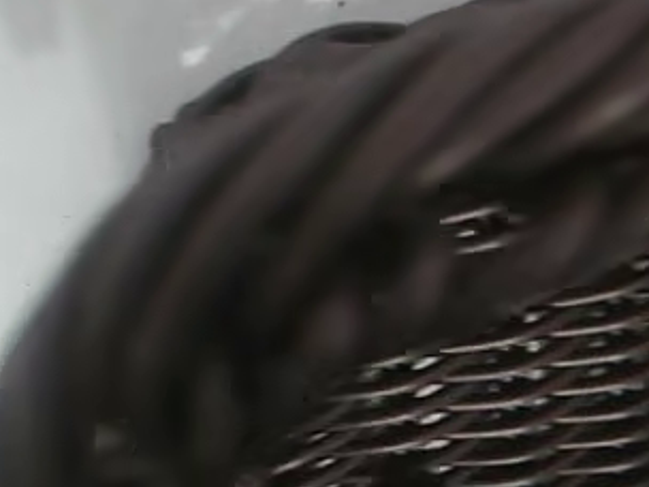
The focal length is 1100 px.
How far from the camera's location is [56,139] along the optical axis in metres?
0.160

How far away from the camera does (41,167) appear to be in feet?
0.528

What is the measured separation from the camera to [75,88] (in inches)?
6.23

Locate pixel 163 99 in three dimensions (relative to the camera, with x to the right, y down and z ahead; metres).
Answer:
(-0.024, -0.021, 0.163)

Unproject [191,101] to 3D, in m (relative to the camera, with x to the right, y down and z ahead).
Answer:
(-0.020, -0.021, 0.164)

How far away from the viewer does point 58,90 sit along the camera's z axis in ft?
0.518

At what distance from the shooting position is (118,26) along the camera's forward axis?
0.515ft

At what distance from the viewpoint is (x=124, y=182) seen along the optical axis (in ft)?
0.544

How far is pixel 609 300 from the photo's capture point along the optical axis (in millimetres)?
203

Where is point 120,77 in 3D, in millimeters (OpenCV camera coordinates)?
(-30, -24, 160)

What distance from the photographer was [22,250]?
0.540 feet

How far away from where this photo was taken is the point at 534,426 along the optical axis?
0.680ft
